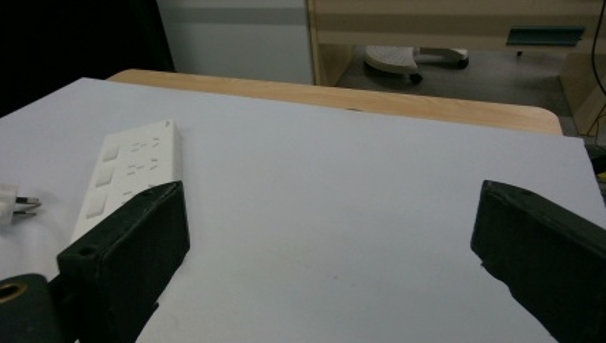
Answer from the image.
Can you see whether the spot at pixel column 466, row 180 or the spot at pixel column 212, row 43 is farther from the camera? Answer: The spot at pixel column 212, row 43
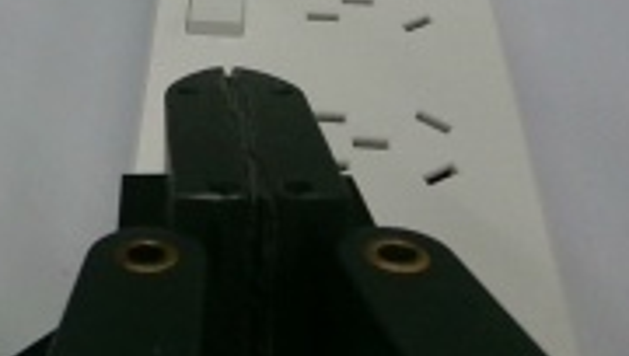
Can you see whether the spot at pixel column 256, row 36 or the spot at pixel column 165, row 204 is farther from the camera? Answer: The spot at pixel column 256, row 36
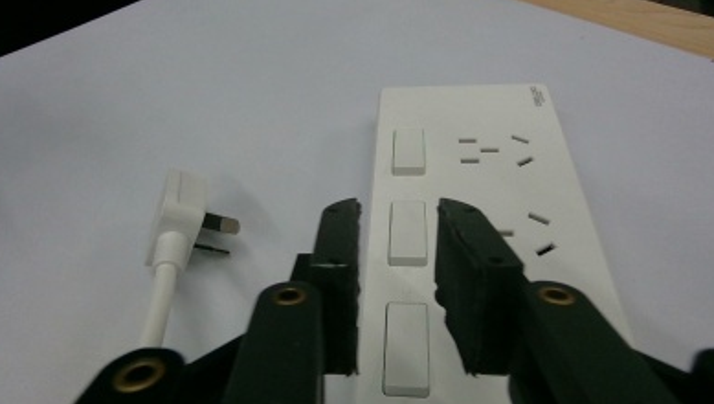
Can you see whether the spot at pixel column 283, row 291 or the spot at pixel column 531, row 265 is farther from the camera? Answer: The spot at pixel column 531, row 265
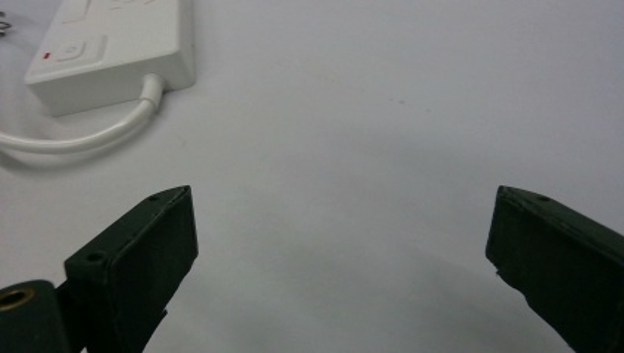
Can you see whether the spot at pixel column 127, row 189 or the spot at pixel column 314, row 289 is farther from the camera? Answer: The spot at pixel column 127, row 189
